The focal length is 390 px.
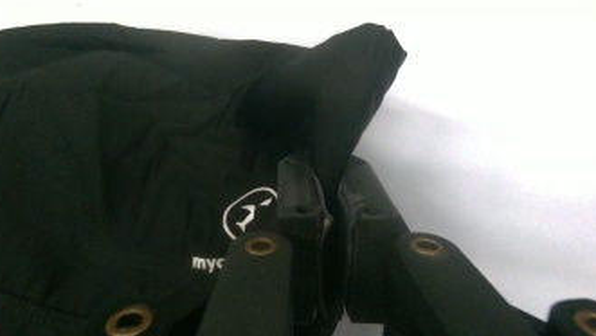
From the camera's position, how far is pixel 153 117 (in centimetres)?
17.6

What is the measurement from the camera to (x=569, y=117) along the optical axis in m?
0.173

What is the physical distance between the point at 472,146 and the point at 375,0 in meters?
0.100

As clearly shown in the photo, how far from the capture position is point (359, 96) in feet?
0.323

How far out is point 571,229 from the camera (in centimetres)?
15.0

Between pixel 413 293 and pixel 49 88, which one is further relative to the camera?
pixel 49 88

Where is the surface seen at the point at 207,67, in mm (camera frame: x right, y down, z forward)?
(-43, -48, 186)

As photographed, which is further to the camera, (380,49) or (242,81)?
(242,81)

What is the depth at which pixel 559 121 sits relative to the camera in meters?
0.172

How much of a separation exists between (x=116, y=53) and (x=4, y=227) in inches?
3.67

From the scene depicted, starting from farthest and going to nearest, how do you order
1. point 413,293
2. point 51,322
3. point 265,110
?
1. point 265,110
2. point 51,322
3. point 413,293

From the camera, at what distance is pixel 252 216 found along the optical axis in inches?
5.58

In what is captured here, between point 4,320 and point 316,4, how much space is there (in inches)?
7.92

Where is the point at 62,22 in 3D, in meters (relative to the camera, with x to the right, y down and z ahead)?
(-0.128, -0.079, 0.205)

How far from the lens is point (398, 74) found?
190 millimetres

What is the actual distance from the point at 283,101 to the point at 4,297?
12.2cm

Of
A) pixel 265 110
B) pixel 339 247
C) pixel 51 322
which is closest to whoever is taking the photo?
pixel 339 247

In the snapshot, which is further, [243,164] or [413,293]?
[243,164]

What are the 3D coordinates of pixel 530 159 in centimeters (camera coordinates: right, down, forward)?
(9.6, -0.4, 16.5)

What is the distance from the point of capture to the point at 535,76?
0.606ft

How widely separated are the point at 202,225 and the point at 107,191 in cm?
4.7

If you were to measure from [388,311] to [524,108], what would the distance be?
0.141 metres

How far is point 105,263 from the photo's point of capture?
0.141 meters
